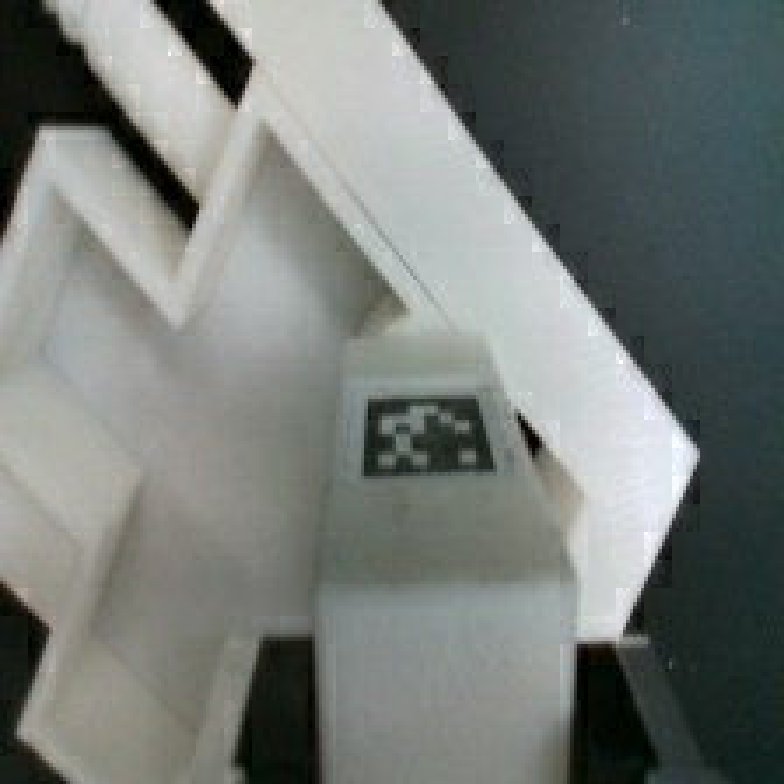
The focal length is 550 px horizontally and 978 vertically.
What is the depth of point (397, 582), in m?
0.065
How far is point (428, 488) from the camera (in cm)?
7.6
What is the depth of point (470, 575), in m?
0.066
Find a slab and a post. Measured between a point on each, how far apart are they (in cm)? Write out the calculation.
Slab: pixel (141, 334), depth ≈ 14.4 cm
Post: pixel (428, 526), depth ≈ 7.1 cm
Gap across the image ≈ 7.3 cm
Depth gap = 14.4 - 7.1 = 7.3 cm
Distance = √(gap across the image² + depth gap²) = √(7.3² + 7.3²) = 10.3 cm
